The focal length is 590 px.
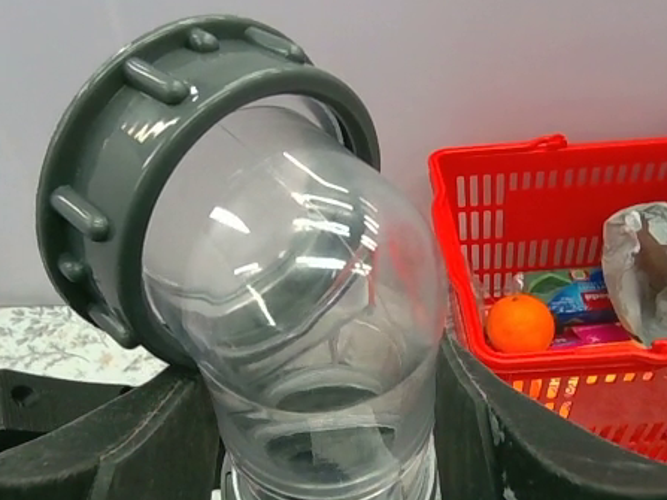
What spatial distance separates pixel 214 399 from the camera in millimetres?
127

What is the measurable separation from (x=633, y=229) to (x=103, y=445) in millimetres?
672

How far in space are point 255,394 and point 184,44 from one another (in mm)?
70

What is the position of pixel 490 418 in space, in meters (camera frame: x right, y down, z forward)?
(0.025, 0.027, 0.092)

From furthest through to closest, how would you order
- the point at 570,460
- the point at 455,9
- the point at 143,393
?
the point at 455,9 > the point at 143,393 > the point at 570,460

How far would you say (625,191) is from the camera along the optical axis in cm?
69.6

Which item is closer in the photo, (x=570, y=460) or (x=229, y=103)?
(x=570, y=460)

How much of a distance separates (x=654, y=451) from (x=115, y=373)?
2.117 feet

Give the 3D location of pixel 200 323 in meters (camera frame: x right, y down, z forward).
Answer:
(-0.025, 0.014, 0.108)

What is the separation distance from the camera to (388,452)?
124mm

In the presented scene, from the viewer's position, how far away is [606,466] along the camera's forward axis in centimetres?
6.9

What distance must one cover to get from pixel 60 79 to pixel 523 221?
570 mm

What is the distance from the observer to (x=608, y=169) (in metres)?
0.678

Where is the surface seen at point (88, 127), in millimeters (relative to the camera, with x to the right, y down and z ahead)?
(-46, -23, 111)

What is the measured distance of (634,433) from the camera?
544 mm

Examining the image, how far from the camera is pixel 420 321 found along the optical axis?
11.4cm

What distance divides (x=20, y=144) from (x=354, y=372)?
2.485 feet

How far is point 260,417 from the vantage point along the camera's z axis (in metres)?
0.119

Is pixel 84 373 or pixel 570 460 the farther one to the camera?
pixel 84 373

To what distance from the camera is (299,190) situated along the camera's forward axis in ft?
0.357

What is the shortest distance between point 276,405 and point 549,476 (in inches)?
2.42

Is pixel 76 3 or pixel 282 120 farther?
pixel 76 3

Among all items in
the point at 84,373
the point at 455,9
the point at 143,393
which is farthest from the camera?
the point at 84,373
